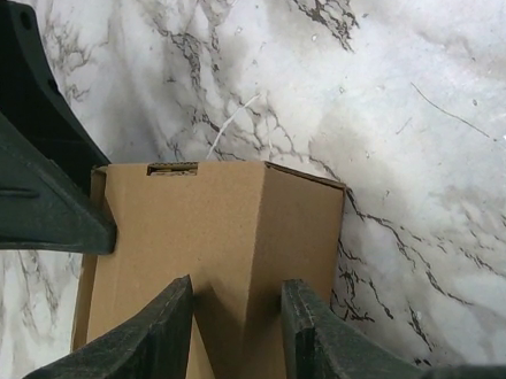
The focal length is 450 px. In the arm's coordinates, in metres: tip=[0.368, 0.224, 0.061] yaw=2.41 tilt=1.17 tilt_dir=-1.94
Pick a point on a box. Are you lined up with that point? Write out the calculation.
Box: at (244, 227)
Spot straight below the gripper: (236, 286)
Gap right in the image ≈ 0.010 m
Gap up in the image ≈ 0.017 m
Image right, in the arm's axes = (cos(yaw), sin(yaw)) = (cos(2.41), sin(2.41)) = (-0.744, 0.668)
Image up, in the arm's axes = (-sin(yaw), cos(yaw)) = (-0.668, -0.744)
Move = gap right × image right + gap up × image up = 0.010 × (-0.744, 0.668) + 0.017 × (-0.668, -0.744) = (-0.019, -0.006) m
Target = tip + move = (0.368, 0.224) + (-0.019, -0.006) = (0.349, 0.218) m
Distance to move = √((-0.019)² + (-0.006)²) = 0.01992 m
Lined up (within 0.02 m)? 0.01992 < 0.02, so yes
